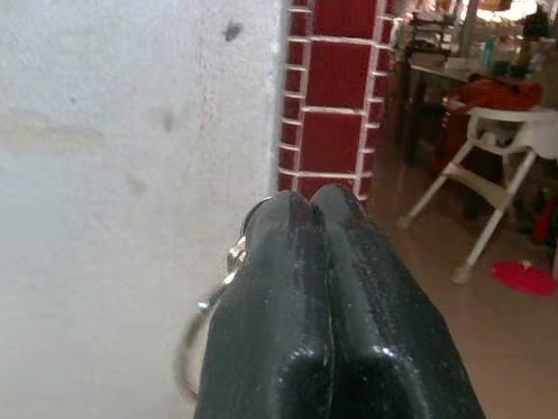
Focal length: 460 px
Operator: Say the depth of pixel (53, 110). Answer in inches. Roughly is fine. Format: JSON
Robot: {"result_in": 15}
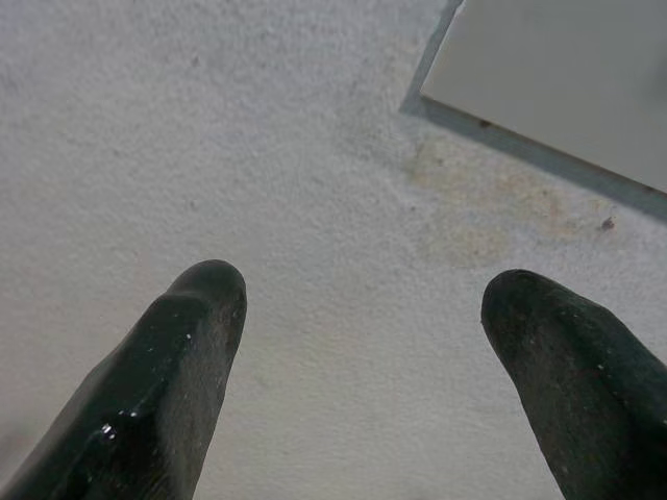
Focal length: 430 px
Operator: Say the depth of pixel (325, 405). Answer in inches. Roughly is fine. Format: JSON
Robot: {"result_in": 8}
